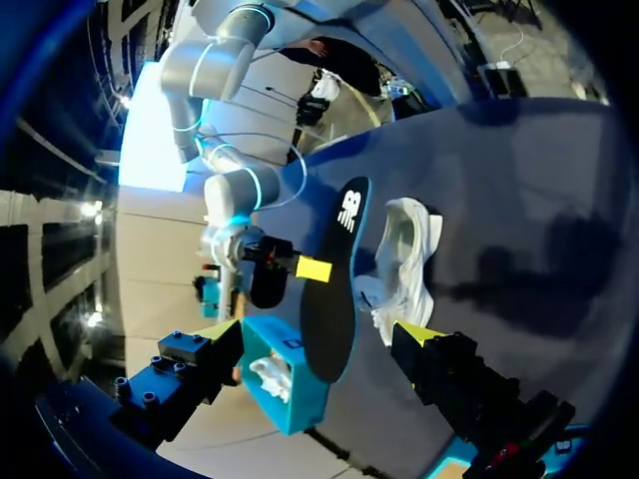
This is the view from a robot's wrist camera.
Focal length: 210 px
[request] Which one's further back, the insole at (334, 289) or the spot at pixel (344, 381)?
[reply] the spot at pixel (344, 381)
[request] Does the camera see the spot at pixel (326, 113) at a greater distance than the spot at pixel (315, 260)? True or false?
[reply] true
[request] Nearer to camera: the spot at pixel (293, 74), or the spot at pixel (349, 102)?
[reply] the spot at pixel (349, 102)
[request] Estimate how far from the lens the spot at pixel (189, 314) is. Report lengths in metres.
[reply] 2.1 m
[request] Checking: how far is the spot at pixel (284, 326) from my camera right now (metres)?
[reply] 0.7 m
